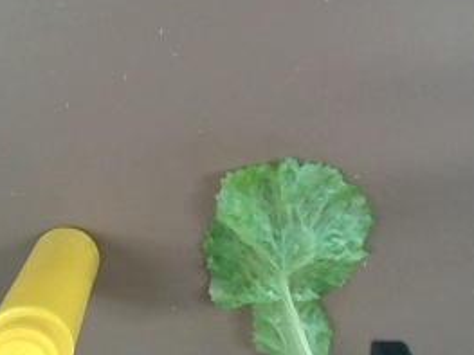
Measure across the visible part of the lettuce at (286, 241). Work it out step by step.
Physical size ≈ 13.8 cm
Edges: (265, 353), (301, 164)
Size in the image = √((301 − 265)² + (353 − 164)²) = 192 px
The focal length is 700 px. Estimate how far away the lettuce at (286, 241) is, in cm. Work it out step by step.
Distance = focal length × physical size ÷ size in the image = 700 × 13.8 ÷ 192 = 50.3 cm
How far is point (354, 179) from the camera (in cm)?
49.2
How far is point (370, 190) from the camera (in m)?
0.493
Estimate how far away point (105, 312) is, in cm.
50.6
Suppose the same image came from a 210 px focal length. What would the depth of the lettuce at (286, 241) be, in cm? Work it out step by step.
Distance = focal length × physical size ÷ size in the image = 210 × 13.8 ÷ 192 = 15.1 cm
